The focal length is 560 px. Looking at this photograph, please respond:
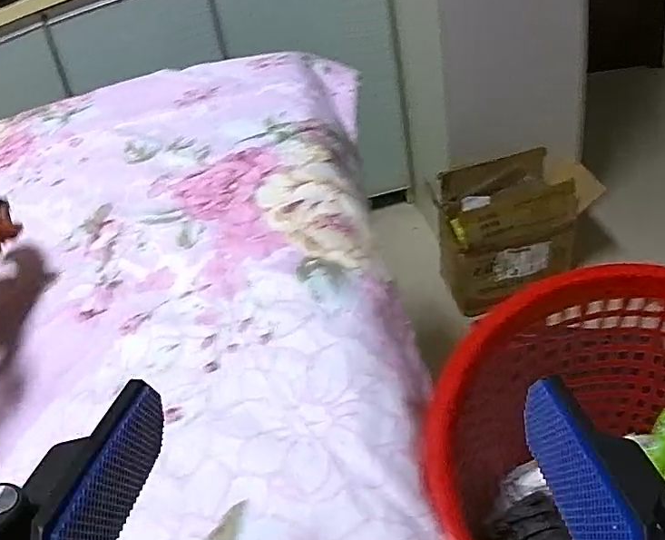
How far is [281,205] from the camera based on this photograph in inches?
12.77

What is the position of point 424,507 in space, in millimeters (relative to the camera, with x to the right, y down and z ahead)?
(32, 84, 182)

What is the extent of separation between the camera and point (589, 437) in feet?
0.293

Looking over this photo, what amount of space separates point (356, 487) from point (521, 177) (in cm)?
105.0

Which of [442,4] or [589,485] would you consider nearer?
[589,485]

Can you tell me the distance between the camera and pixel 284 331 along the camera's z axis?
0.244m

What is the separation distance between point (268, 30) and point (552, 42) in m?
0.590

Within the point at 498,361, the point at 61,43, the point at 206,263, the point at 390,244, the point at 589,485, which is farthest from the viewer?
the point at 390,244

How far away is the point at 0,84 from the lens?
3.399 feet

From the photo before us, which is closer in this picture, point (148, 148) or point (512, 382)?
point (512, 382)

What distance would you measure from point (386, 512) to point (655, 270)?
0.186 m

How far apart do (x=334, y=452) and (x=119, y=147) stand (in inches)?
13.21

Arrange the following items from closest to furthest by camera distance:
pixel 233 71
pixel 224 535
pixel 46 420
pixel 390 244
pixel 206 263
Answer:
pixel 224 535
pixel 46 420
pixel 206 263
pixel 233 71
pixel 390 244

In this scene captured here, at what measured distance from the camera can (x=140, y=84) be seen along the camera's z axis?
0.541 metres

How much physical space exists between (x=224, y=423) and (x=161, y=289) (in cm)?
9.8

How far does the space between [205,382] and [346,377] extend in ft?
0.195

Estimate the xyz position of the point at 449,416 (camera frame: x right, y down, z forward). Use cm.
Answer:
(4.7, 5.9, 21.7)

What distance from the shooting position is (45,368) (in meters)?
0.253

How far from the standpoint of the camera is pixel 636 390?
0.288 metres

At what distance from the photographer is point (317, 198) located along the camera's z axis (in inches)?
12.98

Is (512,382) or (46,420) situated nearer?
(46,420)

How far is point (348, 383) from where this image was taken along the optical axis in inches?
8.68

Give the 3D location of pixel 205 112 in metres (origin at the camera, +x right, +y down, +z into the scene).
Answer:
(-0.109, -0.134, 0.457)
